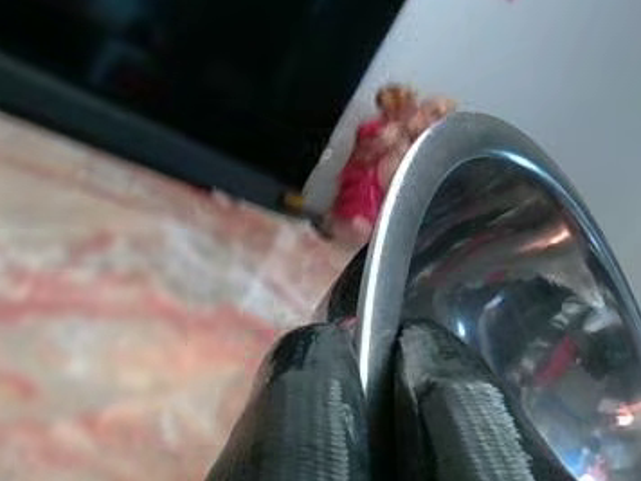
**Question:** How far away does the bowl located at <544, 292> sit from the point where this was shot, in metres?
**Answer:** 0.190 m.

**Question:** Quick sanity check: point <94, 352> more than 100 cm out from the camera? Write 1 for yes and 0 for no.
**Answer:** 0

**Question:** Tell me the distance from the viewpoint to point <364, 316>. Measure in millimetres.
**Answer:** 88 mm.

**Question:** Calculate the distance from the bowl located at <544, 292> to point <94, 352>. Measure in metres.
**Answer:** 0.342 m.

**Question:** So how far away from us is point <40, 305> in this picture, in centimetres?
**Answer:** 48.0 cm.

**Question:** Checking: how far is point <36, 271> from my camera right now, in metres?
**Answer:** 0.522 m.

